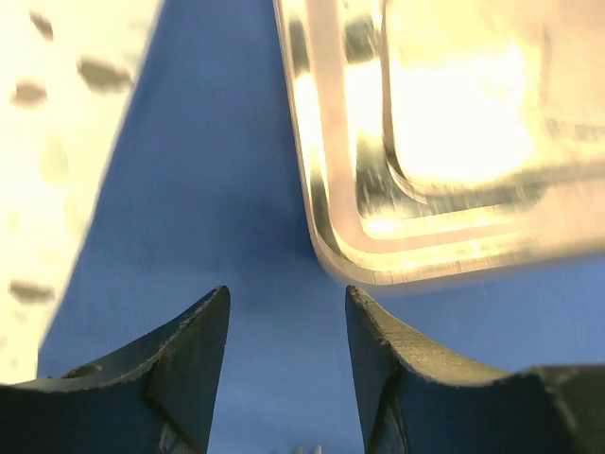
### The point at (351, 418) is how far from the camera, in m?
approximately 0.20 meters

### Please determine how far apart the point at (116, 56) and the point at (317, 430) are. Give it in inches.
approximately 8 inches

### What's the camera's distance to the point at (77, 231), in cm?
approximately 16 centimeters

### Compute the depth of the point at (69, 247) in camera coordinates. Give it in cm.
approximately 16 centimeters

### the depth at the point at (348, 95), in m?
approximately 0.14 meters

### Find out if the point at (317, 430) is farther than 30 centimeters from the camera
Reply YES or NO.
NO

